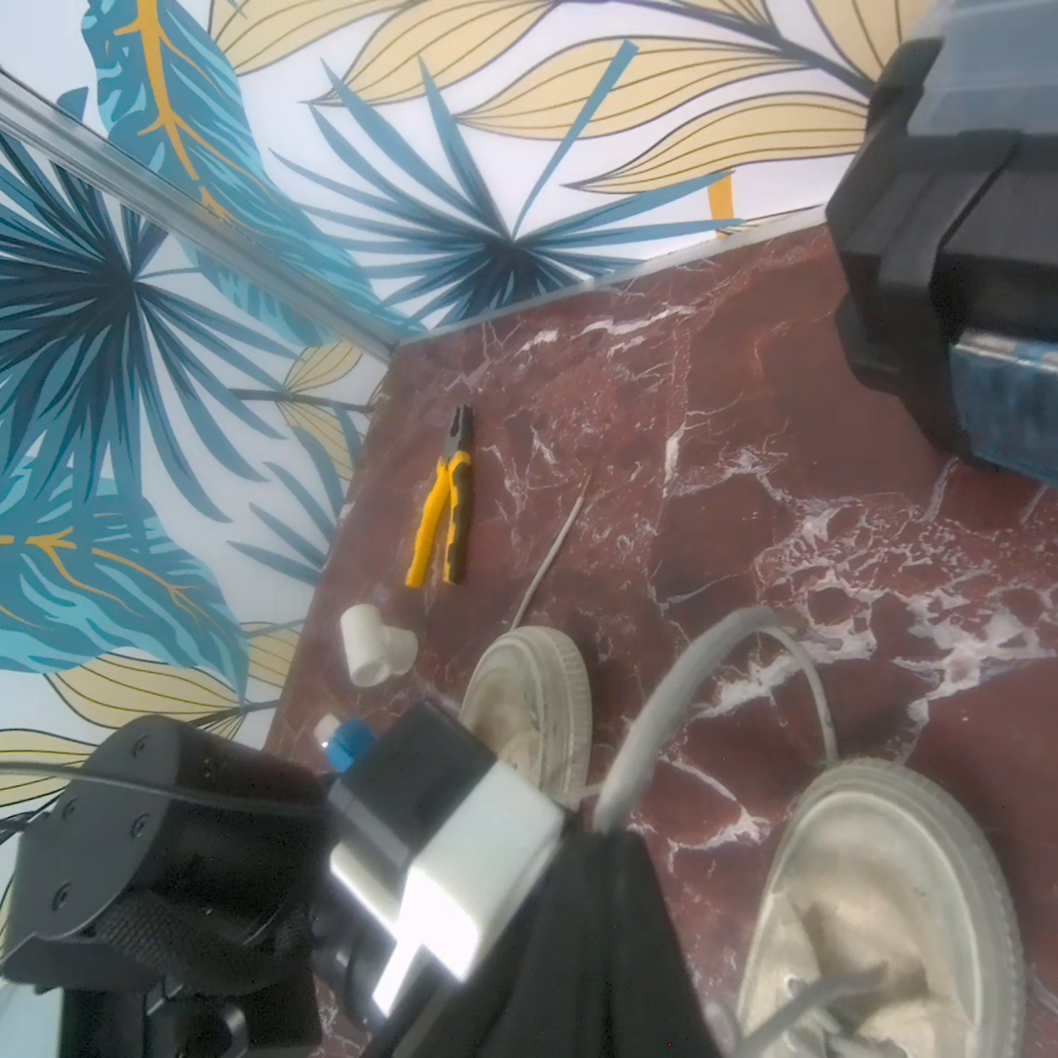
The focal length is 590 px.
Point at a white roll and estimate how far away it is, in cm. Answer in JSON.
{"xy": [379, 648], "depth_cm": 51.4}
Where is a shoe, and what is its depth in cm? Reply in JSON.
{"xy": [885, 927], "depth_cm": 24.3}
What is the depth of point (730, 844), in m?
0.325
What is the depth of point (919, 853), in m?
0.231
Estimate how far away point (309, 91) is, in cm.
46.6
